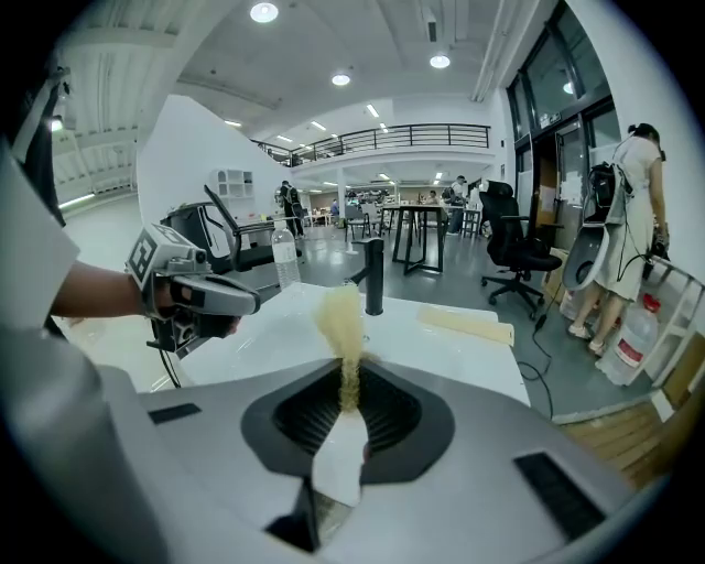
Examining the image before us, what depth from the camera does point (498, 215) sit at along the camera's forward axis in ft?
3.856

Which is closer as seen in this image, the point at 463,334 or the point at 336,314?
the point at 336,314

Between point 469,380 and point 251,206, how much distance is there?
461.4cm

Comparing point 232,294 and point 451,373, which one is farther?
point 451,373

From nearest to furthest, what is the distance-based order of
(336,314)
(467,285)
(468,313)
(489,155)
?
(336,314) → (468,313) → (467,285) → (489,155)

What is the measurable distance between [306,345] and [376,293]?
0.188 m

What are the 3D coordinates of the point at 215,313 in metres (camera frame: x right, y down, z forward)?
(-0.153, 0.041, 0.149)

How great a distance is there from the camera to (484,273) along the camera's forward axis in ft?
5.716

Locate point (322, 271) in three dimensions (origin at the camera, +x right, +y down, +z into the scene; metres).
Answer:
(-0.405, -0.061, 2.066)

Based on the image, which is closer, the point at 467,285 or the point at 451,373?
the point at 451,373

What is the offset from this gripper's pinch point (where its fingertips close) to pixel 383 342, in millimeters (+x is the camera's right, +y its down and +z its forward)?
(69, 85, 224)

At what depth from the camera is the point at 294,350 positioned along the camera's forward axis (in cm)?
31.0

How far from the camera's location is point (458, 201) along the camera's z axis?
12.039 ft

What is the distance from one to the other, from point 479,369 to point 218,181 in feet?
14.150

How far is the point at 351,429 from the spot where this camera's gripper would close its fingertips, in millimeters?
169

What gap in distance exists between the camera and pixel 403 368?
0.267 m

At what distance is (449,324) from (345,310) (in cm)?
30.8

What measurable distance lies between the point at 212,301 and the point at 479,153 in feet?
21.331

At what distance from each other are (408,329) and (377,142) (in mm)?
6316

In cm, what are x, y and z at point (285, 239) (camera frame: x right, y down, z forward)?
(-17.9, -9.7, 41.1)

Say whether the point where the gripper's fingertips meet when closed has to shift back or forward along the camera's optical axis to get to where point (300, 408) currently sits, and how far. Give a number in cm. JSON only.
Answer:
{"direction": "back", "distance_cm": 4.2}

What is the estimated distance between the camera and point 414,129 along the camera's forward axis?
405.8cm

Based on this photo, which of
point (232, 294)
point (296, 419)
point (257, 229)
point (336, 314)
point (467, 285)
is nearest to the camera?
point (296, 419)

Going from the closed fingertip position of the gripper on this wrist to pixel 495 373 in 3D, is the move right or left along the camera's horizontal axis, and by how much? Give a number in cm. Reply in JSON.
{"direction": "right", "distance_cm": 24.7}

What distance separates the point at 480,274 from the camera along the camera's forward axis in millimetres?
1718

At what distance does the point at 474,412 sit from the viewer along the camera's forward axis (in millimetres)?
164

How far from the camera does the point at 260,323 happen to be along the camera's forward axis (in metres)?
0.377
